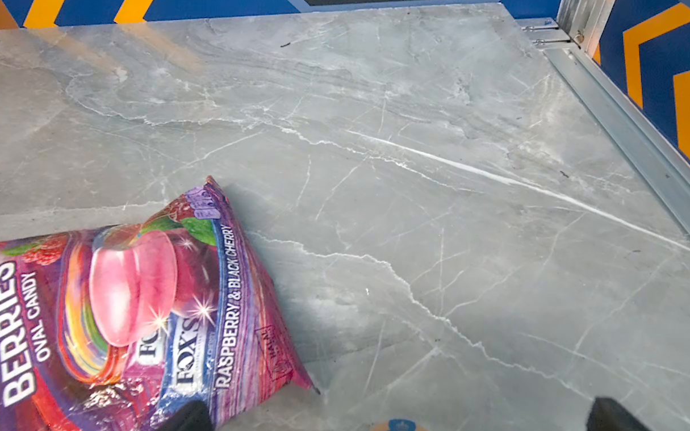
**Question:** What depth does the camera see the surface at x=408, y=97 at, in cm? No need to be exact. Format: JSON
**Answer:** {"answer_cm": 31}

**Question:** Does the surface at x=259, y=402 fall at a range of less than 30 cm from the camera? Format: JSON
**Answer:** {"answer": true}

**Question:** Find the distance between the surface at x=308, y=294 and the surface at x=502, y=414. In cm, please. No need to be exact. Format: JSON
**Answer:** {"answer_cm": 11}

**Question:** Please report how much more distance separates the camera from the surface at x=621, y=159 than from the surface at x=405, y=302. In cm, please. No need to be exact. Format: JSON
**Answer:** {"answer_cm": 5}

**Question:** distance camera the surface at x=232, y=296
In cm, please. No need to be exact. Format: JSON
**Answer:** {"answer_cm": 17}

